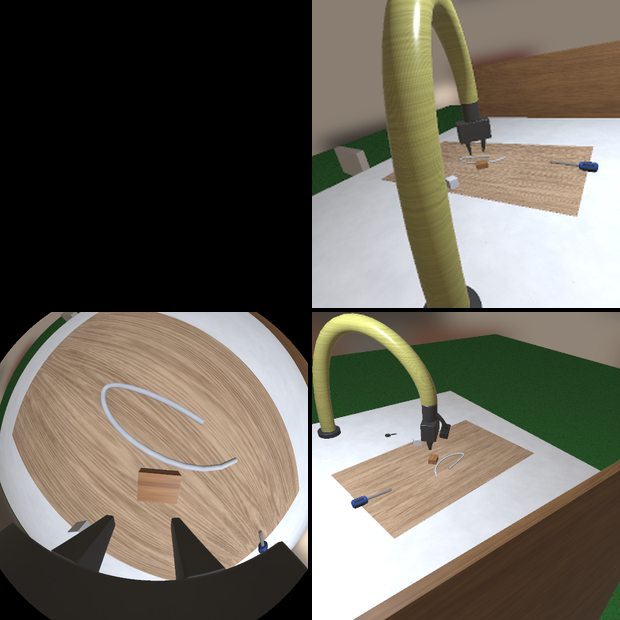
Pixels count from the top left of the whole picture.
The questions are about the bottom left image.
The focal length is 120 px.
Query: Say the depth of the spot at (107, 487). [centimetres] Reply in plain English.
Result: Seen from the camera, the spot at (107, 487) lies at a depth of 12.9 centimetres.
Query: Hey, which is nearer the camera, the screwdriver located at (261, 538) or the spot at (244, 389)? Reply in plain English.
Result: Of the spot at (244, 389) and the screwdriver located at (261, 538), the one nearer the lens is the spot at (244, 389).
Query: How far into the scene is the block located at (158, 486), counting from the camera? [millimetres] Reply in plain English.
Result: The block located at (158, 486) sits 106 millimetres from the camera.
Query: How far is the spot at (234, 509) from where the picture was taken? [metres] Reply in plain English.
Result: The spot at (234, 509) sits 0.130 metres from the camera.
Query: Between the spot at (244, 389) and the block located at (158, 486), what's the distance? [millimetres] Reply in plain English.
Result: Measured in 3D, the distance from the spot at (244, 389) to the block located at (158, 486) is 171 millimetres.
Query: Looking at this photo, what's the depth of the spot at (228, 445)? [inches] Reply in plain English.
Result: The spot at (228, 445) sits 4.5 inches from the camera.
